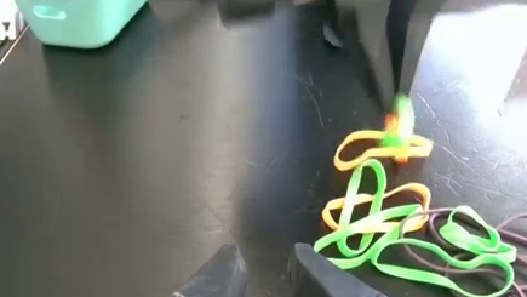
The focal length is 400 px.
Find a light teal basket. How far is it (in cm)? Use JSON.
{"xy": [79, 12], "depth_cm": 37.5}
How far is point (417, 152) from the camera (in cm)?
29.1
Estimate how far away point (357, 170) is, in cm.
27.6
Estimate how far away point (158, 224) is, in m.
0.26
